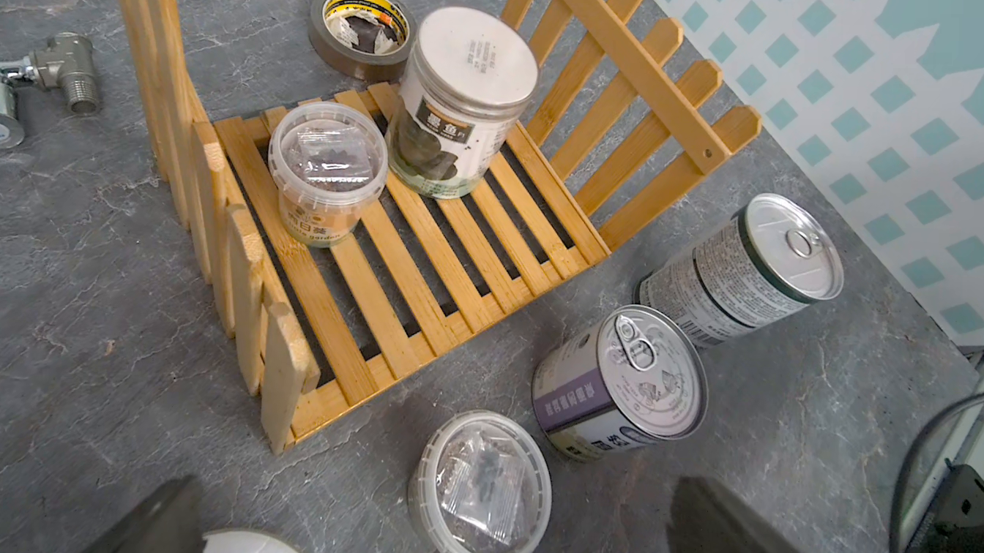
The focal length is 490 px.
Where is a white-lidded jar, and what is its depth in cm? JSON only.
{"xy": [471, 70], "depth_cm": 30.3}
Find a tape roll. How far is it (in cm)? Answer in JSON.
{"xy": [383, 24], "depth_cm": 47.8}
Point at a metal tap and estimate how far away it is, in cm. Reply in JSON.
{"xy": [56, 67], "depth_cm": 32.8}
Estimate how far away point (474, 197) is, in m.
0.391
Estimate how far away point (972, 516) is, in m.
0.402
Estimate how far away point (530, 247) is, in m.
0.397
